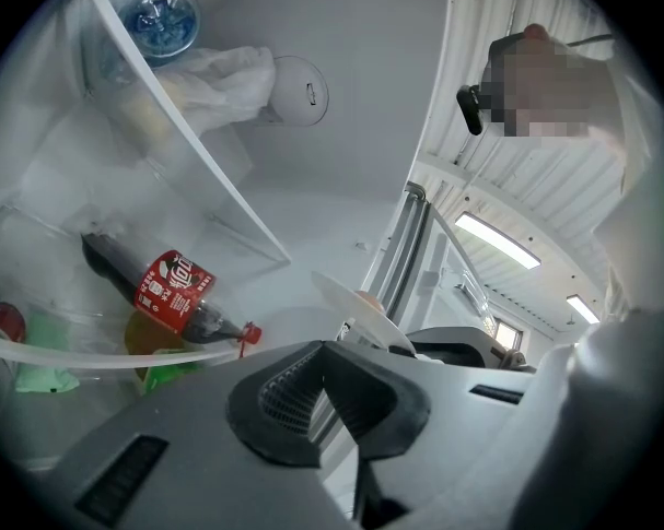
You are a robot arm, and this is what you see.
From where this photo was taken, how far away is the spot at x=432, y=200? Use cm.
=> 188.7 cm, roughly.
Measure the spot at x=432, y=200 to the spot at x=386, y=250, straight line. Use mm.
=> About 2141 mm, straight-line.
